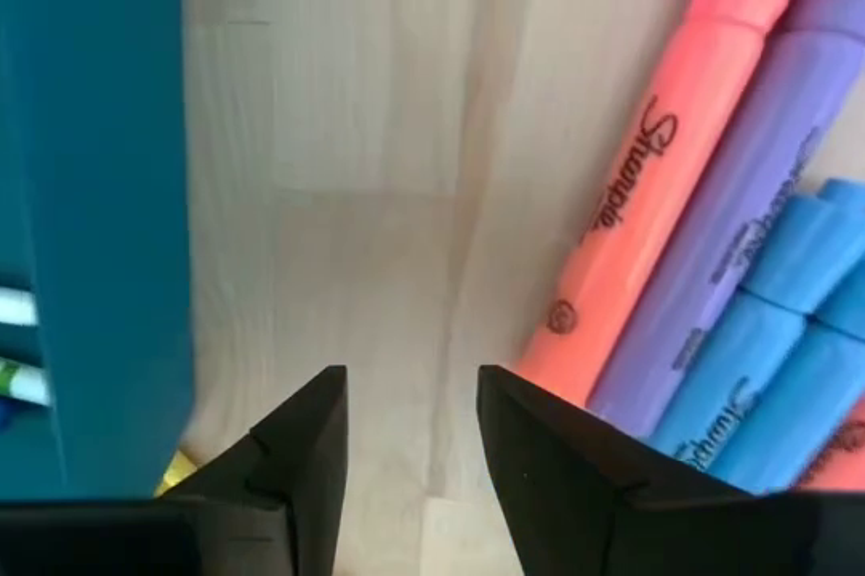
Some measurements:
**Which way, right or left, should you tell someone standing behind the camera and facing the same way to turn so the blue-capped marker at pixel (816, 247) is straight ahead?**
right

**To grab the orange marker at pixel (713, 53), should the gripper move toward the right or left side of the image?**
right

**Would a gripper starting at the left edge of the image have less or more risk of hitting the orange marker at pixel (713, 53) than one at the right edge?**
less

